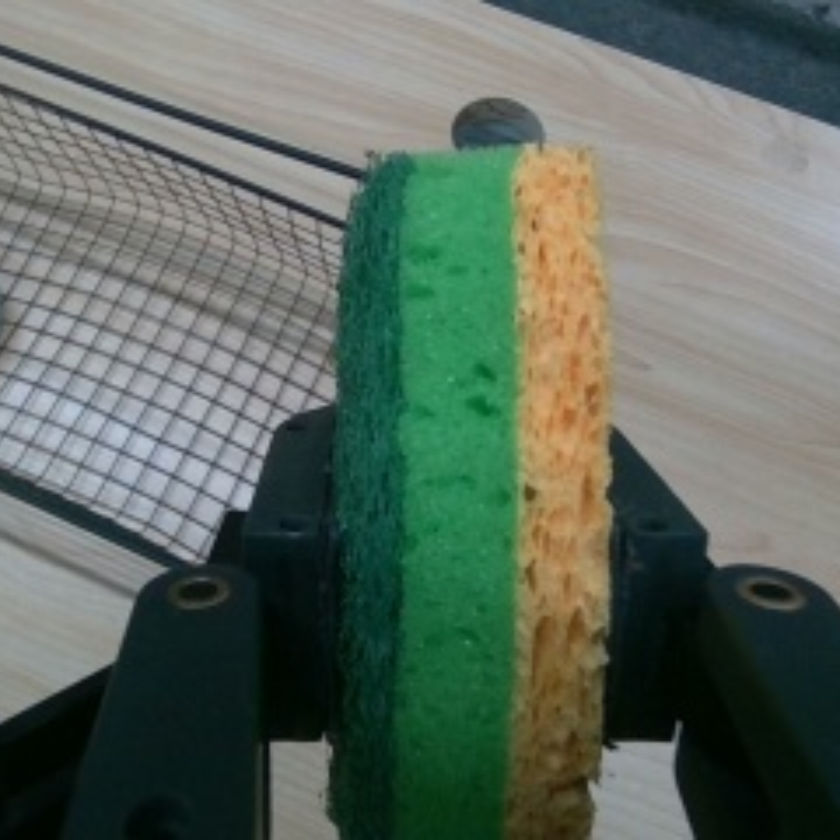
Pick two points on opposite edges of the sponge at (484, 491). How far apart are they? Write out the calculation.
Real size ≈ 2.7 cm
Endpoints: (337, 491), (603, 491)
Size in pixels = 603 - 337 = 266 px
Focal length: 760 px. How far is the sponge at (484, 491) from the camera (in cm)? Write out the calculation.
Distance = focal length * real size / size in pixels = 760 * 2.7 / 266 = 7.7 cm
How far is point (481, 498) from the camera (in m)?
0.069
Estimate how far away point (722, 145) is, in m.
0.406
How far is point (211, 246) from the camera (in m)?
0.375
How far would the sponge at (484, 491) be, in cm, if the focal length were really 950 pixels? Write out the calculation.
Distance = focal length * real size / size in pixels = 950 * 2.7 / 266 = 9.6 cm
